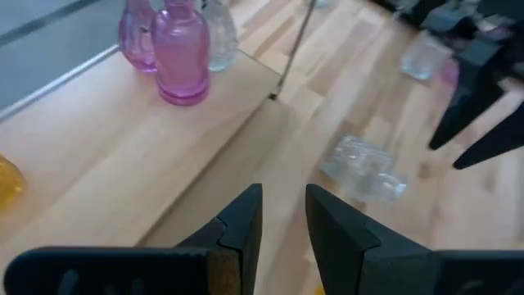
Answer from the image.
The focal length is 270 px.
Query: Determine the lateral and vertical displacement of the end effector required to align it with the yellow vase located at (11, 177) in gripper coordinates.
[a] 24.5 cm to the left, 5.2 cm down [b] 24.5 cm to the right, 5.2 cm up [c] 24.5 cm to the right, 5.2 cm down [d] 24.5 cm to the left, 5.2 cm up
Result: [a]
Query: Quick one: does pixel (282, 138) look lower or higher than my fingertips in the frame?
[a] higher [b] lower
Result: [a]
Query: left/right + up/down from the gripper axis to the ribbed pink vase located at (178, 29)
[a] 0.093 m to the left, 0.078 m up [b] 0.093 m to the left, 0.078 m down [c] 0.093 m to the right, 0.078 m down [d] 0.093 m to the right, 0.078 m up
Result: [a]
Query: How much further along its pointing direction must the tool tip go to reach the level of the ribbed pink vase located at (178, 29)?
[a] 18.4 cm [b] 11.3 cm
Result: [a]
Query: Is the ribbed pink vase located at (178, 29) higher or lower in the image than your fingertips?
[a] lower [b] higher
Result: [b]
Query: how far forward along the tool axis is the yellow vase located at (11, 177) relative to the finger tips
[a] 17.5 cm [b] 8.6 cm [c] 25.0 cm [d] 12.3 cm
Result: [d]
